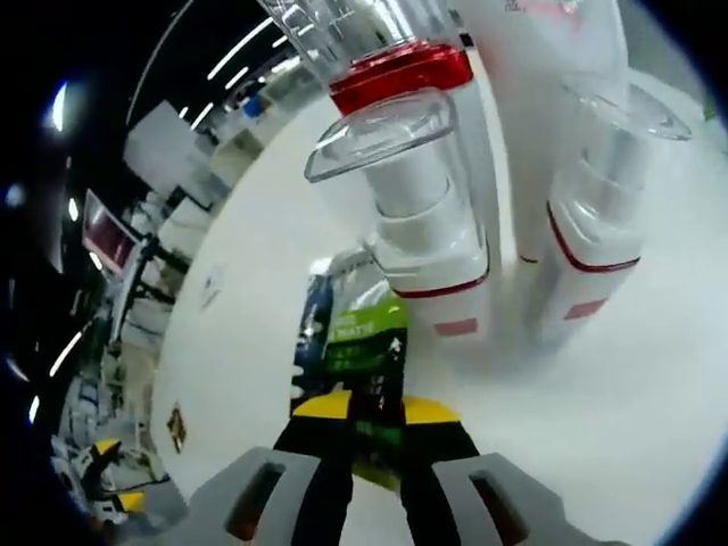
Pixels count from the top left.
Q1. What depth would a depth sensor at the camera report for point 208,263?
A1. roughly 36.9 cm

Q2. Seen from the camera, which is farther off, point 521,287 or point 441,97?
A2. point 521,287

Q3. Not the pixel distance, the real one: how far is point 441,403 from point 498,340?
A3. roughly 4.7 cm

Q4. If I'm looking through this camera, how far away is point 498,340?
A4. roughly 12.1 cm

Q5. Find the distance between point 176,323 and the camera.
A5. roughly 33.9 cm

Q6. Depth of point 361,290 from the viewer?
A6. roughly 15.9 cm

